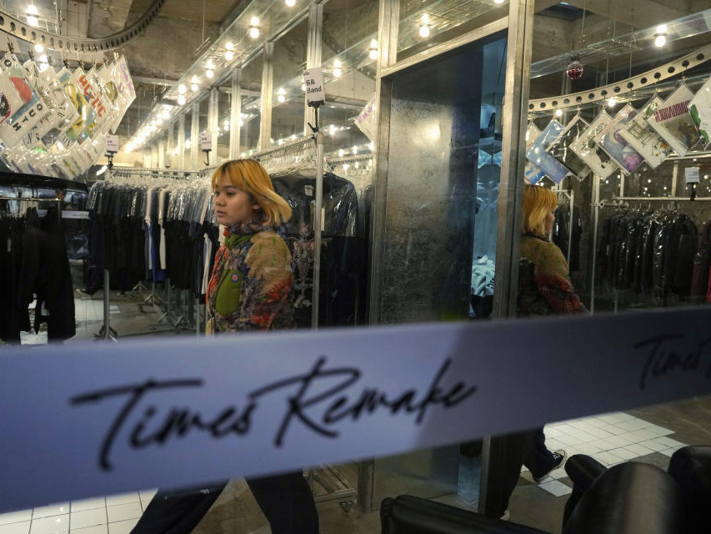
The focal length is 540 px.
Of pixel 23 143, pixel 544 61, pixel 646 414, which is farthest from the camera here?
pixel 23 143

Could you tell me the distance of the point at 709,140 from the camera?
2.18 m

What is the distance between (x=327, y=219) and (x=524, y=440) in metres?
1.46

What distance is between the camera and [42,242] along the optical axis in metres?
4.12

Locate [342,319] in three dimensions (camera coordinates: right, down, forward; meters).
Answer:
(-0.07, 0.28, 2.93)

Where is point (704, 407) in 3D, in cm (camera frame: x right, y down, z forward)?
(88, 36, 137)

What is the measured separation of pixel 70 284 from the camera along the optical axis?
434cm

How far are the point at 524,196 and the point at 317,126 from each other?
113 centimetres

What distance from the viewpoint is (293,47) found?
4767 millimetres

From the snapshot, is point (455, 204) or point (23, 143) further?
point (23, 143)

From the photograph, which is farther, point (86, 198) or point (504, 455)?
point (86, 198)

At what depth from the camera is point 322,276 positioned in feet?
9.36

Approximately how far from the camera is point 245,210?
2.33m

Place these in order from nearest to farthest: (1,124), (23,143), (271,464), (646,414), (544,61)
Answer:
(271,464), (646,414), (544,61), (1,124), (23,143)

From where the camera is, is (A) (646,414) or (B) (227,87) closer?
(A) (646,414)

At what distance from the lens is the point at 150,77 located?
702cm

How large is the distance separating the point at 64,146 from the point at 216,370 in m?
6.52

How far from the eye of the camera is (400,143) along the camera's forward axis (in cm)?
278

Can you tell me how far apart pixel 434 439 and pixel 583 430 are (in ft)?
4.92

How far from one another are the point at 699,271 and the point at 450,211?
1146 millimetres

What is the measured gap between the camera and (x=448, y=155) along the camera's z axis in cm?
284

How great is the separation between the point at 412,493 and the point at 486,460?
0.78 meters

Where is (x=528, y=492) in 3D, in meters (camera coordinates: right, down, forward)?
(0.73, 0.96, 2.30)
